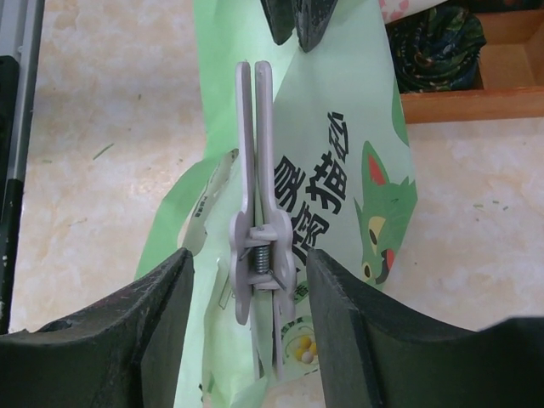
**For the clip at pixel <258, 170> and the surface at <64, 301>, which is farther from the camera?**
surface at <64, 301>

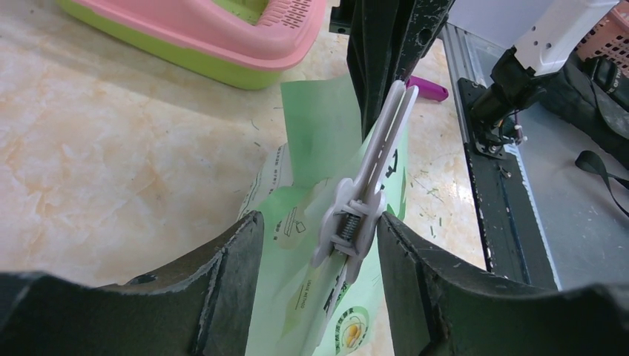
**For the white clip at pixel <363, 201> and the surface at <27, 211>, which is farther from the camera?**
surface at <27, 211>

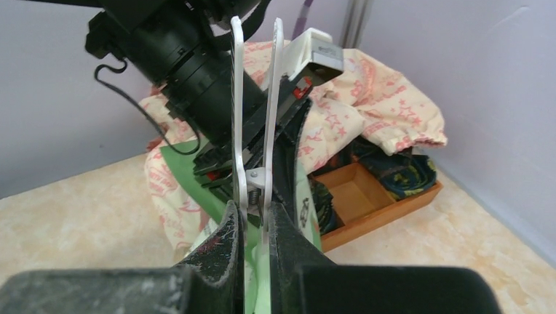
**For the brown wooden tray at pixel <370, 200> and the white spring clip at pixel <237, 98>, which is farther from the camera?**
brown wooden tray

